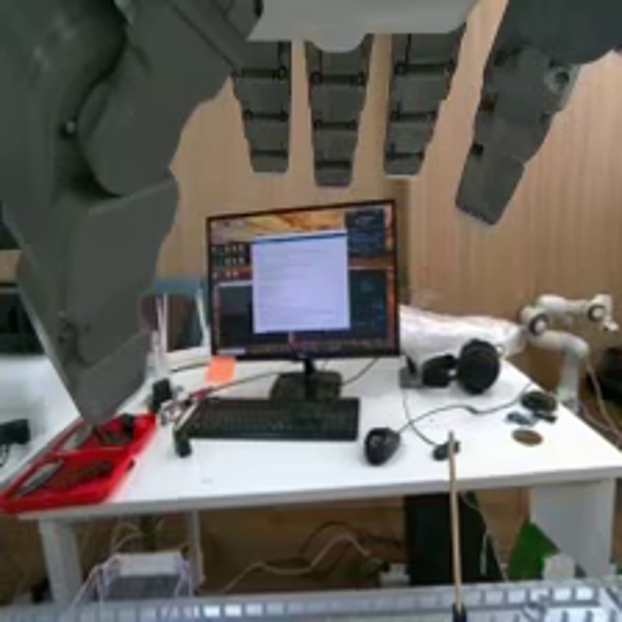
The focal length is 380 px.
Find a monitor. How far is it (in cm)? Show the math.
Pixel: (306, 284)
Edges: (211, 285), (394, 278)
Apparent span = sqrt((394 - 211)^2 + (285 - 278)^2) = 183 px
Physical span ≈ 51.5 cm
Depth = focal length * physical span / apparent span = 380 * 51.5 / 183 = 106.9 cm
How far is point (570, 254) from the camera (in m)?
2.519
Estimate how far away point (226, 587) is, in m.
1.515
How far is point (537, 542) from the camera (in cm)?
103.9
